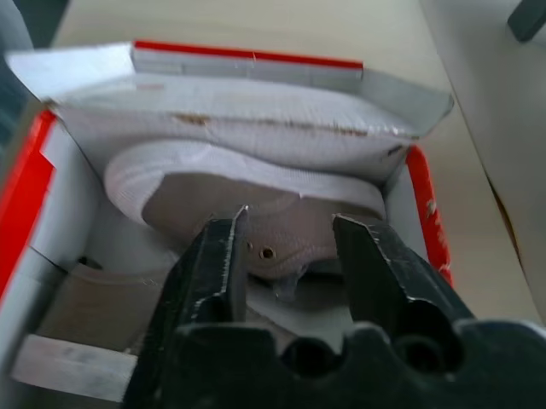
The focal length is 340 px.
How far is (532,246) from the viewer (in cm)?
24.6

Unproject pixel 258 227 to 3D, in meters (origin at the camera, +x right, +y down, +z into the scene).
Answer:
(-0.005, 0.012, 0.168)

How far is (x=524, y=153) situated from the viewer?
0.291m

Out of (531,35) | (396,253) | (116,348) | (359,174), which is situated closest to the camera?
(396,253)

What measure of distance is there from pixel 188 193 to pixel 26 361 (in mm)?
94

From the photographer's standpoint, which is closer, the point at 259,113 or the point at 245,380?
the point at 245,380

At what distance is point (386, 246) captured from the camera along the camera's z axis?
0.245 ft

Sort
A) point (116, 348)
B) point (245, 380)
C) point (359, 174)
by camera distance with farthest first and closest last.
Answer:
point (359, 174) > point (116, 348) > point (245, 380)

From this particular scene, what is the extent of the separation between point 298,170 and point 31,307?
0.144 meters

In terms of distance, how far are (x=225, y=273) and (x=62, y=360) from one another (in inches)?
4.25

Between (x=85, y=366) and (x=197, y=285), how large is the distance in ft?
0.328

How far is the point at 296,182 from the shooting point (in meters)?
0.177

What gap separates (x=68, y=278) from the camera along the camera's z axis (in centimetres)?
15.8

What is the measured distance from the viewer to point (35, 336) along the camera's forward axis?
13.4 cm

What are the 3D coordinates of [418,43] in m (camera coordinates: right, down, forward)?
(0.160, -0.171, 0.357)

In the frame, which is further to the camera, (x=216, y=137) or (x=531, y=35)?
(x=531, y=35)

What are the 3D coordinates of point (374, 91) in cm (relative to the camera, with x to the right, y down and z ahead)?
(7.0, -7.5, 22.3)

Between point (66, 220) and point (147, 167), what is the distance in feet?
0.169

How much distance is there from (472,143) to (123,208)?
284 mm

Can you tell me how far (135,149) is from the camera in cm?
16.8

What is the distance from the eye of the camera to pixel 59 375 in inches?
5.09

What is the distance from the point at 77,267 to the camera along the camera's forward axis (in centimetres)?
16.4

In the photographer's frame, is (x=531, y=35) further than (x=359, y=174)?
Yes
